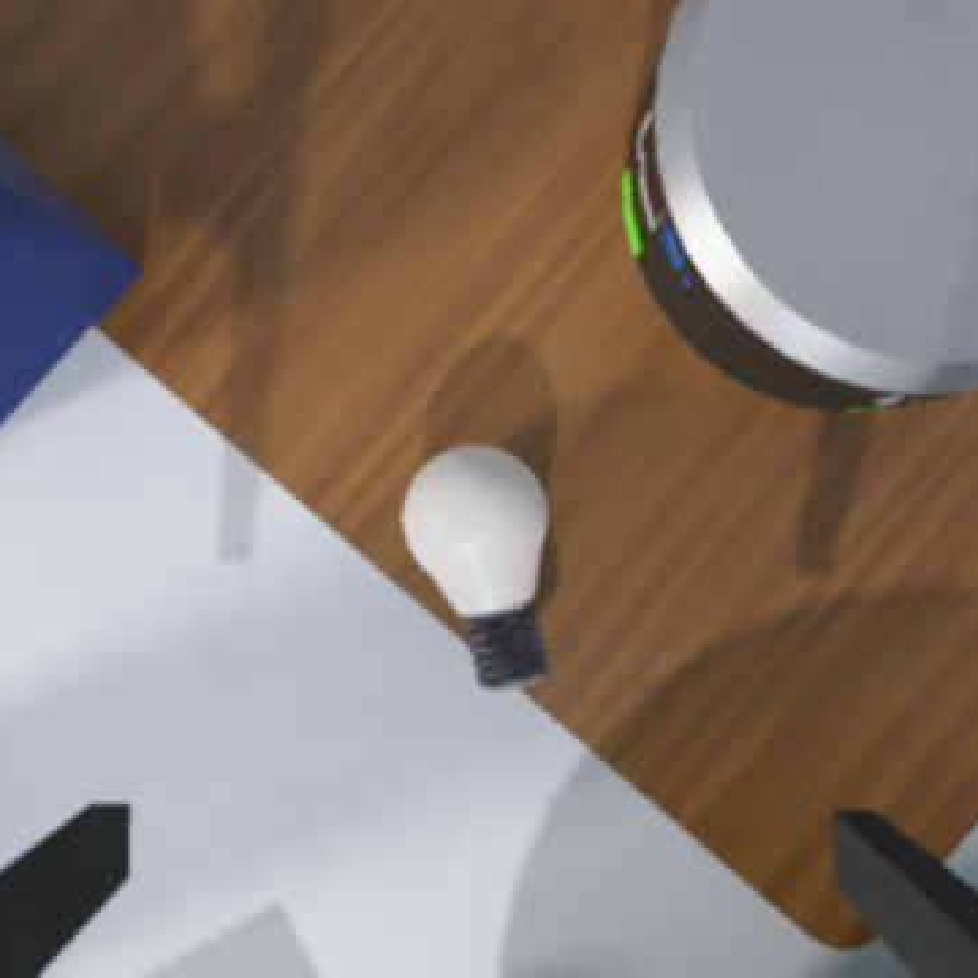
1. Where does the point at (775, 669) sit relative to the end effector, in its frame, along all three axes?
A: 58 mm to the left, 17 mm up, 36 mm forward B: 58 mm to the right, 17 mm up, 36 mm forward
B
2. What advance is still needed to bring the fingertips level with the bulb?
12 mm
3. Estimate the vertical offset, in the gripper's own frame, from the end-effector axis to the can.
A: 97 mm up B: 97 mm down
A
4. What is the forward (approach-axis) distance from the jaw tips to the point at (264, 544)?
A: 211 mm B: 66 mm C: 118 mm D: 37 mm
D
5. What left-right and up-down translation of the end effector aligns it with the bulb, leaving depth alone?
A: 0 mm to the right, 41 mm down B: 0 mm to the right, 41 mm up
B
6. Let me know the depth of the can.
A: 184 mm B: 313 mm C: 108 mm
C
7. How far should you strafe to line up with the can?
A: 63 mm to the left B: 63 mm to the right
B
